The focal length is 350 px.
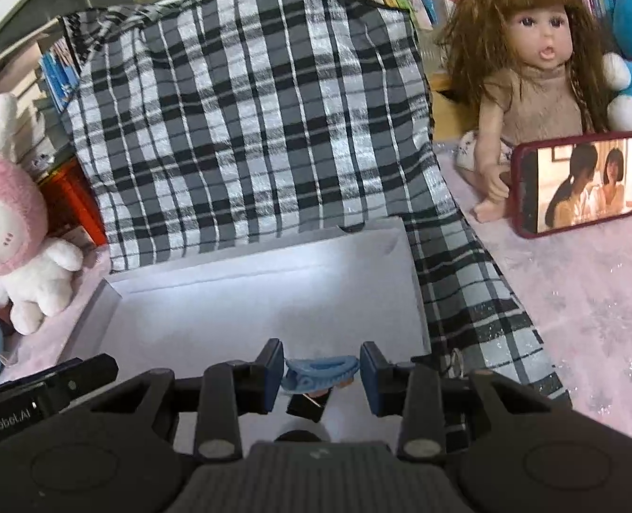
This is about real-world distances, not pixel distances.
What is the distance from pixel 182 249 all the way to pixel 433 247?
26.9cm

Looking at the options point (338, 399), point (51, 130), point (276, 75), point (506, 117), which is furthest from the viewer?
point (51, 130)

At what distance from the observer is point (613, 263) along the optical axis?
0.669 feet

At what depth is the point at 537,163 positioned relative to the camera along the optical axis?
0.221 meters

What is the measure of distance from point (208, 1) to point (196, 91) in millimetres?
104

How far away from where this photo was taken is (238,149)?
1.135 feet

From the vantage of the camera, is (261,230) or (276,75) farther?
(261,230)

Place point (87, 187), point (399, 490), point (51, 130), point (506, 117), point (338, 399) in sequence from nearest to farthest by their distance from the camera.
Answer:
point (399, 490)
point (338, 399)
point (506, 117)
point (51, 130)
point (87, 187)

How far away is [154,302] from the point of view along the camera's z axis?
1.038 feet

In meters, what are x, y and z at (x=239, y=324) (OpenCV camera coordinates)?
(-0.059, 0.053, 0.265)

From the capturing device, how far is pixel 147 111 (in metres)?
0.321

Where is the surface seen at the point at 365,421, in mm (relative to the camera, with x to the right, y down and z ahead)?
(28, 94, 183)

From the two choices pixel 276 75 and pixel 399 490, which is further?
pixel 276 75

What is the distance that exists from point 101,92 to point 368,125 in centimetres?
30.2

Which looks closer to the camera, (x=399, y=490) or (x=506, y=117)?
(x=399, y=490)

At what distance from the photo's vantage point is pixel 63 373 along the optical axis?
0.149 m

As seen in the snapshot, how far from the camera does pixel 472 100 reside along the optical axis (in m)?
0.305

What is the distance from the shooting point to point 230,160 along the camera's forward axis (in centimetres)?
34.9

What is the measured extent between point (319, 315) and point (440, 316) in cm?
8.6

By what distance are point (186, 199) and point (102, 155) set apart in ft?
0.389

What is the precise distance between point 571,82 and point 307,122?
0.883 feet

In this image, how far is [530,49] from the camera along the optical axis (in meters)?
0.216

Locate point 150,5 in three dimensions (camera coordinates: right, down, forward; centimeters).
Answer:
(-23.4, -35.5, 36.1)
